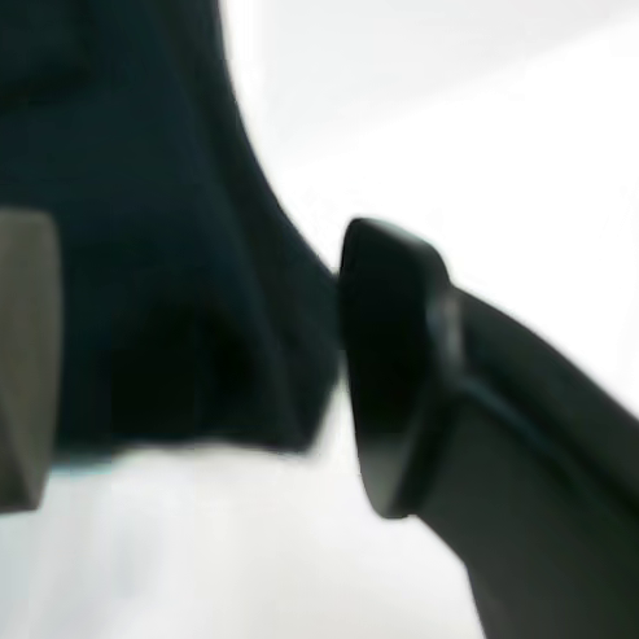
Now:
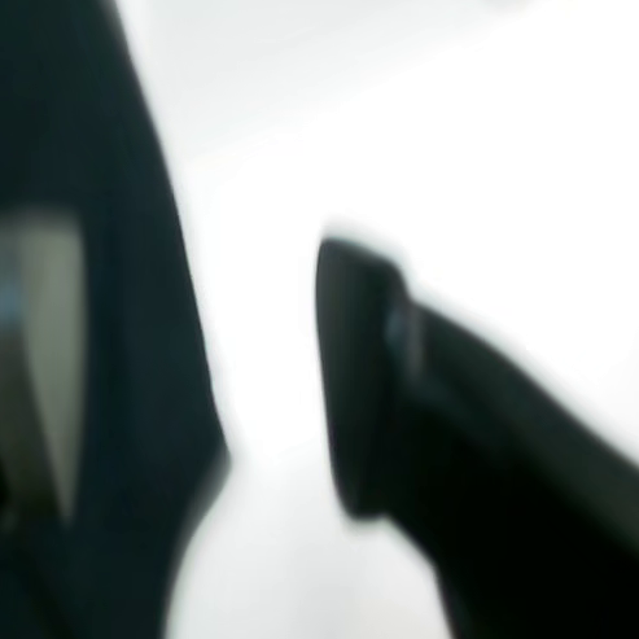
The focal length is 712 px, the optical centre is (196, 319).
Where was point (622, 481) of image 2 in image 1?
on the gripper
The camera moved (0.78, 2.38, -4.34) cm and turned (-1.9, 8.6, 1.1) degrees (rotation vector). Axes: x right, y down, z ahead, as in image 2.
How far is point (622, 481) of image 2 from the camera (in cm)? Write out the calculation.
Same point in image 1: it moves with the camera, so can't triangulate
Depth by eye ~ 6.2 cm
